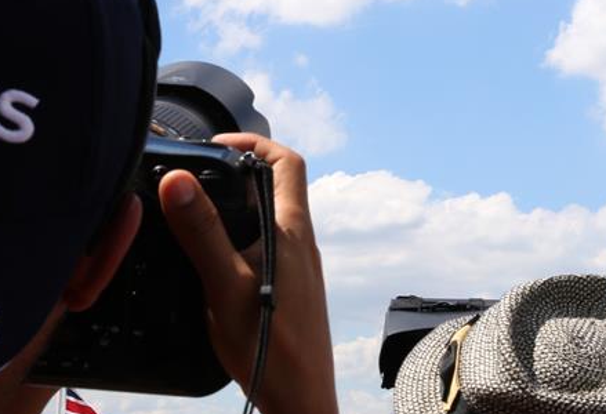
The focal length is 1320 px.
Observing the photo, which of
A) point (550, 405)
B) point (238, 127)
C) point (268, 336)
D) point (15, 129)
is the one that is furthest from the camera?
point (550, 405)

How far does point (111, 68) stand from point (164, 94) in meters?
0.77

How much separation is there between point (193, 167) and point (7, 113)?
0.53 metres

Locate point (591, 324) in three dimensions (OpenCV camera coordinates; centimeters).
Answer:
(76, 31, 353)

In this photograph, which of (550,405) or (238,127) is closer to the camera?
(238,127)

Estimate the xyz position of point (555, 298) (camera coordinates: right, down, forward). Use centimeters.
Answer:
(68, 24, 359)

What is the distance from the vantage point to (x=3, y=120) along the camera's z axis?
45.7 inches

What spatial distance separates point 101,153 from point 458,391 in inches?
84.5

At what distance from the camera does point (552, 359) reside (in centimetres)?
326

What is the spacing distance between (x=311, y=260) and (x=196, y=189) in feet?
0.77

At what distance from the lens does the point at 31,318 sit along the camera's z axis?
1228 millimetres

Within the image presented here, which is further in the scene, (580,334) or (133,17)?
(580,334)

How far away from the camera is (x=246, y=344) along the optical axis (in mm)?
1642

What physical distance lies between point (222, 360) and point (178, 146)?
28cm

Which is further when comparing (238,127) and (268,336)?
(238,127)

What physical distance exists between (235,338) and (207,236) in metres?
0.16

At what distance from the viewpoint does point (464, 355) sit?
329 centimetres

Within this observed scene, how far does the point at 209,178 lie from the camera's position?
166cm

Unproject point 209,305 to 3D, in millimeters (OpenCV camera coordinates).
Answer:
(-117, 123, 1655)

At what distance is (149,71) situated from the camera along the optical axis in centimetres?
134

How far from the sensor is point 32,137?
1.18 m

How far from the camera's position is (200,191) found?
152 centimetres

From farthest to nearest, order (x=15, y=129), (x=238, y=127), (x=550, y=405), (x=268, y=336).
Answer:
(x=550, y=405) > (x=238, y=127) > (x=268, y=336) > (x=15, y=129)
